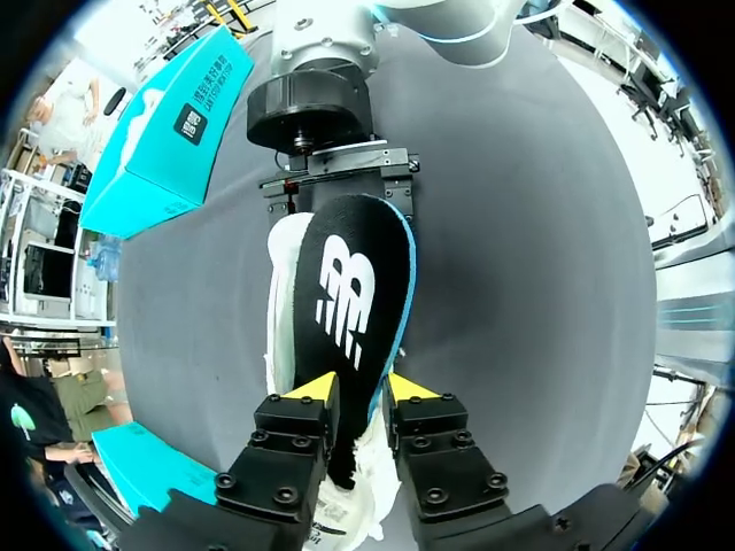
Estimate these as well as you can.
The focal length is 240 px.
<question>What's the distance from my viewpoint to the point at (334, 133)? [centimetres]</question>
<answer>13.8 centimetres</answer>
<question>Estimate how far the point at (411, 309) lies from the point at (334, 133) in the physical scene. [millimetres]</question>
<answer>156 millimetres</answer>
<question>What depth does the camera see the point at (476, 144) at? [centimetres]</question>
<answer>21.8 centimetres</answer>
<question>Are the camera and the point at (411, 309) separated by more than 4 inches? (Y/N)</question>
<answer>Y</answer>
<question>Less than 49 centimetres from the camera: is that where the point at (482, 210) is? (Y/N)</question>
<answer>Y</answer>
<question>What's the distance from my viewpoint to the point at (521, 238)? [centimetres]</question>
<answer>20.0 centimetres</answer>
